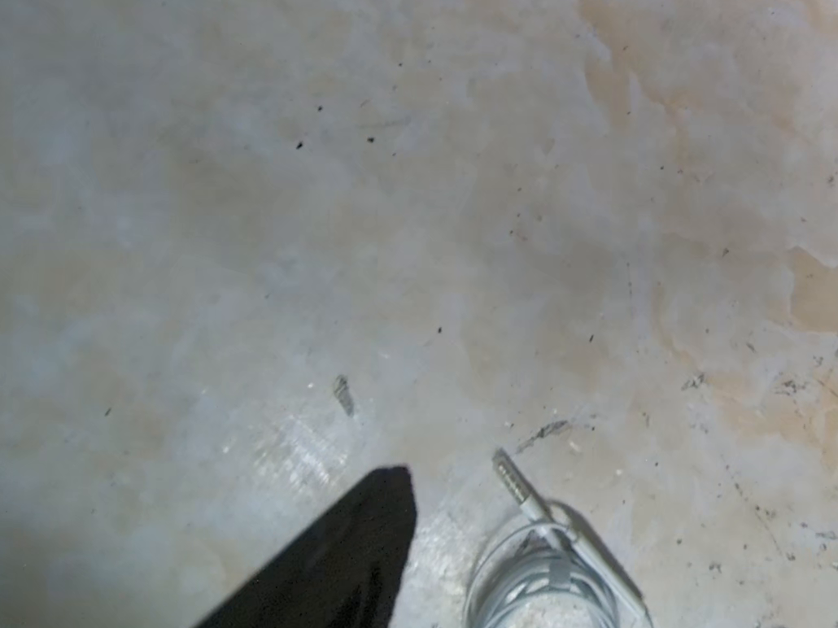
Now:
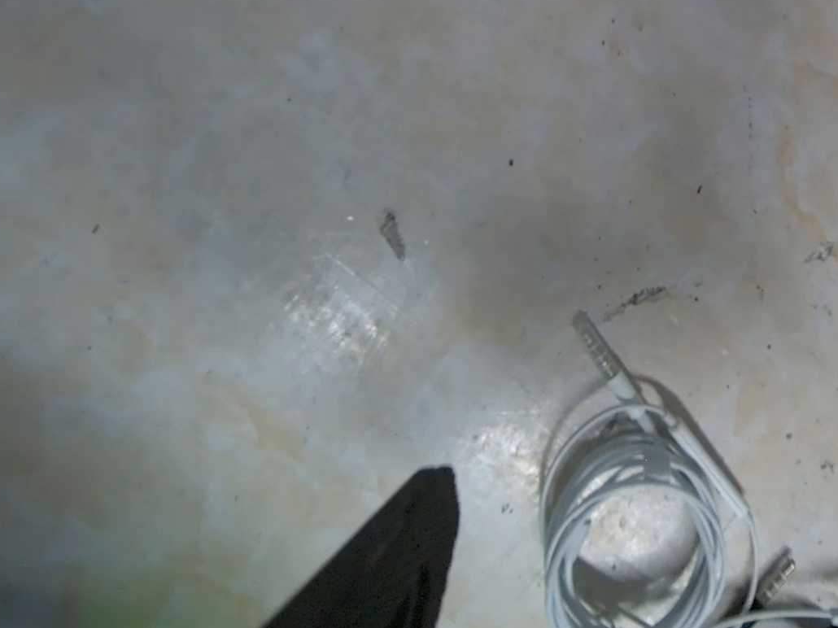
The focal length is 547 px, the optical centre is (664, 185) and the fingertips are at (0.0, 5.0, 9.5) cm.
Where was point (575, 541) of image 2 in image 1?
out of view
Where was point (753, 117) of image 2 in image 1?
[632, 278]
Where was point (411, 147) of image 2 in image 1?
[360, 325]
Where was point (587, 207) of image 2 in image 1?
[501, 360]
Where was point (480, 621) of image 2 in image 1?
out of view
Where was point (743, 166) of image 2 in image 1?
[625, 316]
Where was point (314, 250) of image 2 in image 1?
[280, 414]
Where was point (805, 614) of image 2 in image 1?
out of view
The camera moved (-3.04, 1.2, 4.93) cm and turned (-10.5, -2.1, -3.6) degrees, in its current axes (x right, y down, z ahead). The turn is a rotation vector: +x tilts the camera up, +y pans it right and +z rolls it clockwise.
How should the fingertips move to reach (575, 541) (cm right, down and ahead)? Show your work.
Match in image 1: out of view, so can't triangulate
Estimated depth: about 13.7 cm
Right of the camera: about -2.2 cm
Down from the camera: about 8.4 cm
Offset = (right, down, depth) - fingertips = (-2.2, 8.4, 13.7) - (0.0, 5.0, 9.5) = (-2.2, 3.4, 4.2) cm
Between the fingers? no
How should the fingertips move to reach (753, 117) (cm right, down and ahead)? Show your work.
Match in image 1: (632, 278)
Lens distortion: small
Corrected for the turn = (632, 278) rotated by (10.5, 2.1, 3.6) degrees = (650, 175)
Disparity in x = 650 - 753 = -103 px
Pixels from centre = 650 - 664 = -14 px
Depth = (focal length * move right - pixels from centre * move ahead) / disparity = (547 * (-3.04) - (-14) * 4.93) / (-103) = (-1662.88 - (-69.02)) / (-103) = -1593.86 / (-103) = 15.5 cm
Right of the camera = (x - centre x) * depth / focal length = (753 - 664) * 15.5 / 547 = 2.5 cm
Down from the camera = (y - centre y) * depth / focal length = (117 - 185) * 15.5 / 547 = -1.9 cm
Offset = (right, down, depth) - fingertips = (2.5, -1.9, 15.5) - (0.0, 5.0, 9.5) = (2.5, -6.9, 6.0) cm
Between the fingers? no
